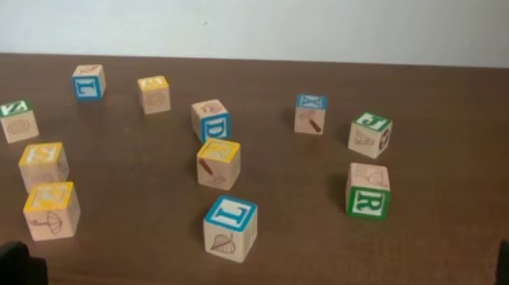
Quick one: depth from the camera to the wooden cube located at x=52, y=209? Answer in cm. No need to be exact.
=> Approximately 31cm
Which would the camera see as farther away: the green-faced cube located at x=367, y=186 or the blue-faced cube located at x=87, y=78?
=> The blue-faced cube
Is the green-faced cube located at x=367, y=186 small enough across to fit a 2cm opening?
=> No
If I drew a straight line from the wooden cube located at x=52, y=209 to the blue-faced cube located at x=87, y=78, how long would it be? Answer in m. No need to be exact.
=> Approximately 0.23m
